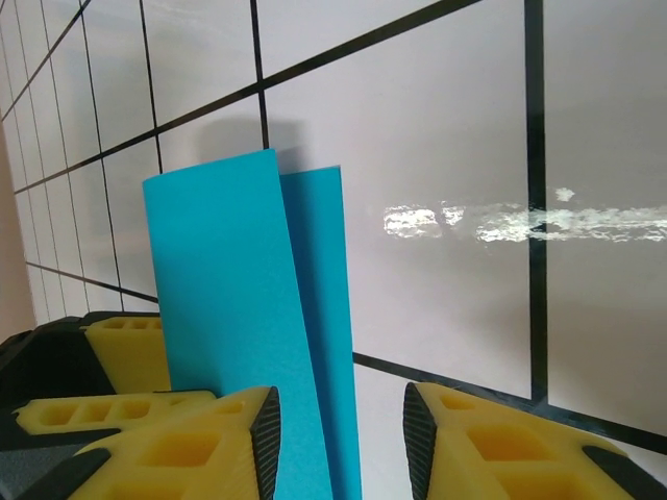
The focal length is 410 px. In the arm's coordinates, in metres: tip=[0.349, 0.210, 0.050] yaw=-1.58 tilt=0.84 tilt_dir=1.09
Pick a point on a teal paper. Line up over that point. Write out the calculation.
Teal paper: pixel (227, 289)
Going straight down, the gripper lands at: (434, 360)
Error right in the image: about -0.075 m
Error up in the image: about 0.014 m
Image right, in the arm's axes = (cos(yaw), sin(yaw)) = (cos(-1.58), sin(-1.58)) = (-0.009, -1.000)
Image up, in the arm's axes = (-sin(yaw), cos(yaw)) = (1.000, -0.009)
Move = error right * image right + error up * image up = -0.075 * (-0.009, -1.000) + 0.014 * (1.000, -0.009) = (0.015, 0.075) m
Goal = tip + move = (0.349, 0.210) + (0.015, 0.075) = (0.364, 0.285) m
Length of the move = sqrt(0.015^2 + 0.075^2) = 0.076 m
Lined up to begin with (within 0.02 m)? 0.076 >= 0.02, so no
